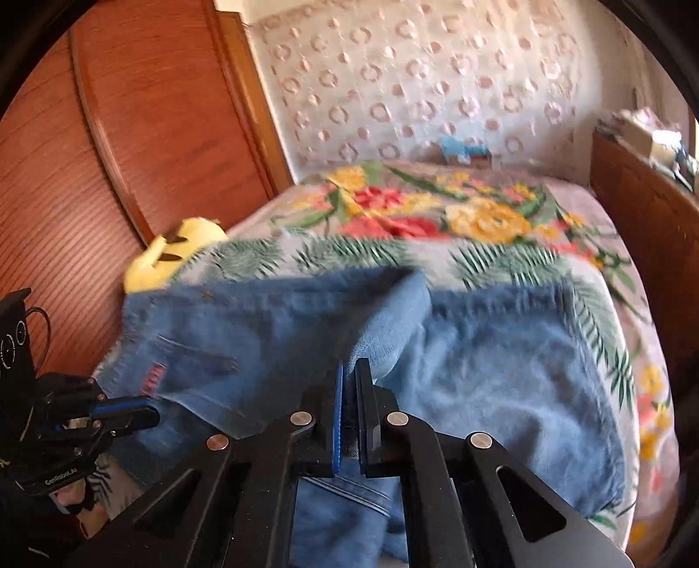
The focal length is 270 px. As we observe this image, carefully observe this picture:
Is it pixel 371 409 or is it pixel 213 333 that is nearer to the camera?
pixel 371 409

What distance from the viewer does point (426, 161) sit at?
173.1cm

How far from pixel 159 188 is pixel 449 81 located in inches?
69.74

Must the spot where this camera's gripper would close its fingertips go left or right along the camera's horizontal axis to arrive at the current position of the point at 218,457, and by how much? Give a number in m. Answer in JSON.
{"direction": "left", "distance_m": 0.035}

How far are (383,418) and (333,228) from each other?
0.886 metres

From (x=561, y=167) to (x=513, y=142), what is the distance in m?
0.393

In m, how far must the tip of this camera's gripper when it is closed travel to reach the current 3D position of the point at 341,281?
0.122

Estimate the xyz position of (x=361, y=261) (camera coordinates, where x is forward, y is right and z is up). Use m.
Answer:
(0.323, 0.018, 0.045)

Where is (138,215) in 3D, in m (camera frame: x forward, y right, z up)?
(0.675, -0.683, 0.278)

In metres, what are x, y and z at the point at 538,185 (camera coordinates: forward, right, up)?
(0.940, 0.882, 0.525)

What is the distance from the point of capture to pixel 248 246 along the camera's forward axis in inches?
17.25

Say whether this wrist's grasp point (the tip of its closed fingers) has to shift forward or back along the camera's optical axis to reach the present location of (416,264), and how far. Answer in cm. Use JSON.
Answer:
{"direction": "forward", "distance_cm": 16.2}

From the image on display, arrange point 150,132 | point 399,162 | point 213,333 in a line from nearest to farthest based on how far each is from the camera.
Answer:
point 213,333 → point 150,132 → point 399,162

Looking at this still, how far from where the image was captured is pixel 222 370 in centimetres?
21.6

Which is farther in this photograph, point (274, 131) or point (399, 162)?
point (274, 131)

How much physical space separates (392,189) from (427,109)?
956 mm

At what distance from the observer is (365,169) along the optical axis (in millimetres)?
1230

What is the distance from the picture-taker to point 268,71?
1.514 metres

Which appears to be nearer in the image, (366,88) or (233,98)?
(233,98)

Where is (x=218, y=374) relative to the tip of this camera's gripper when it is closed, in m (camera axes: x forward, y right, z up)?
(0.085, -0.113, -0.029)

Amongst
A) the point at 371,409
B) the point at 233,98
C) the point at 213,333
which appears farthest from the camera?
the point at 233,98

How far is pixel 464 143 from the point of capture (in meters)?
1.524

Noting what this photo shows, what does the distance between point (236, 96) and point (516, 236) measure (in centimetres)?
129.1

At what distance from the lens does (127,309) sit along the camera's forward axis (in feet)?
0.939

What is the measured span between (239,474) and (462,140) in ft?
6.692

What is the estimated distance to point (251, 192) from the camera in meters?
1.171

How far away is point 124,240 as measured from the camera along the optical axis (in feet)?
2.169
